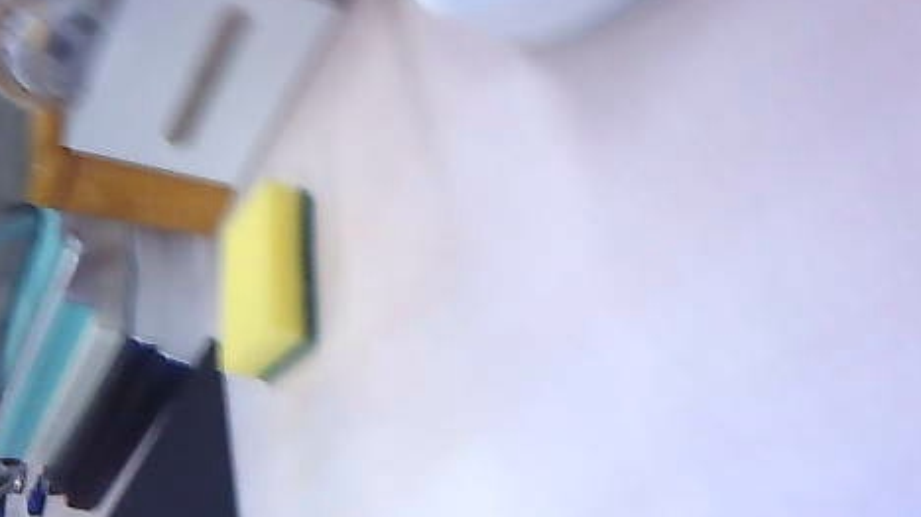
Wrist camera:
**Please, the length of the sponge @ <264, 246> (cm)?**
11.8 centimetres

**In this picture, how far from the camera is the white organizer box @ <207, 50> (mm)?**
554 millimetres

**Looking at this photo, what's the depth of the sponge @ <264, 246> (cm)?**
52.1 centimetres

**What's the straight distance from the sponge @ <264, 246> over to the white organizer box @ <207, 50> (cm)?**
13.5 centimetres

